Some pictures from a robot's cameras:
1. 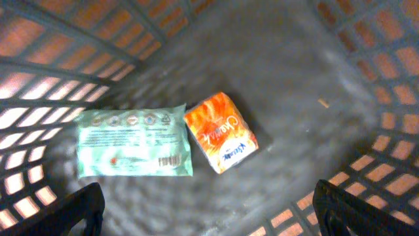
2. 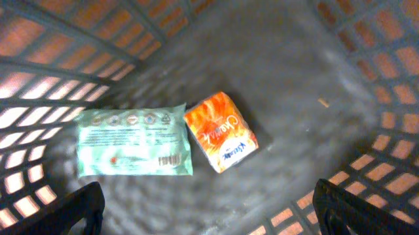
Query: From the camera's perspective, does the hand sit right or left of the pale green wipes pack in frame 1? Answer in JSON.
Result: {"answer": "right"}
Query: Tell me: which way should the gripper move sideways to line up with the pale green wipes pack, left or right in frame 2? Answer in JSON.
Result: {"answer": "left"}
